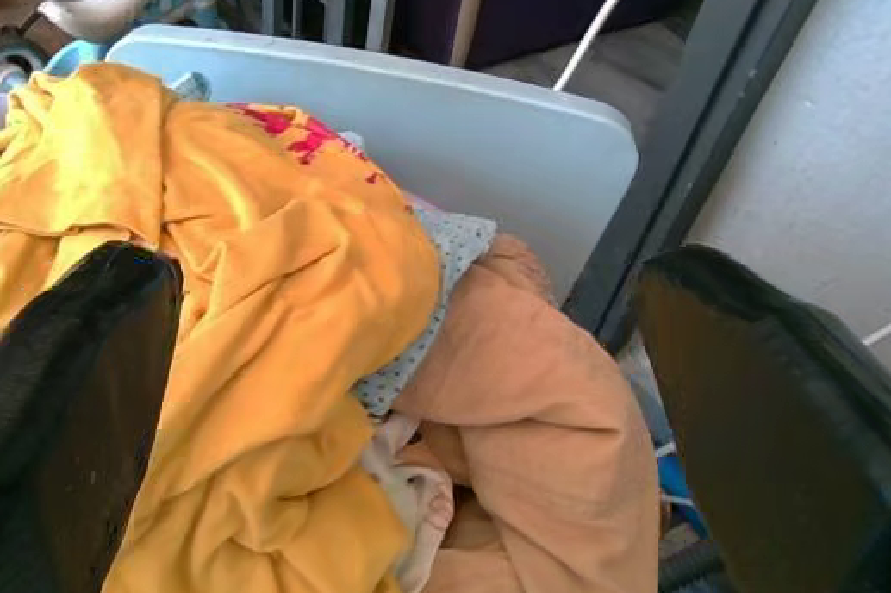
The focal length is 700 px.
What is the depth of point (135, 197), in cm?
22.3
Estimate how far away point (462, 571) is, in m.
0.235
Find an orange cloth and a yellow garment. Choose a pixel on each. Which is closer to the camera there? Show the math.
Orange cloth: at (529, 409), depth ≈ 24.5 cm
Yellow garment: at (264, 542), depth ≈ 19.5 cm
Depths: 19.5 < 24.5
Closer to the camera: yellow garment
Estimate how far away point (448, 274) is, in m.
0.278
